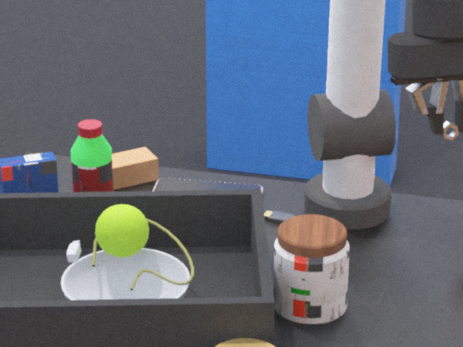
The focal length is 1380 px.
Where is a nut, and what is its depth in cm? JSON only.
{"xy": [453, 133], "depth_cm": 135.8}
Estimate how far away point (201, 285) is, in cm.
161.4
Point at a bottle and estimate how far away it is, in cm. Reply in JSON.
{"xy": [91, 160], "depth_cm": 173.7}
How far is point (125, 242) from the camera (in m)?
1.557
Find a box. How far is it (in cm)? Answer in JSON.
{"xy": [134, 168], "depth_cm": 184.0}
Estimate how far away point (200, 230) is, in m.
1.686
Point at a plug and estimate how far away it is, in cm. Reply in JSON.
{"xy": [74, 251], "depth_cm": 157.5}
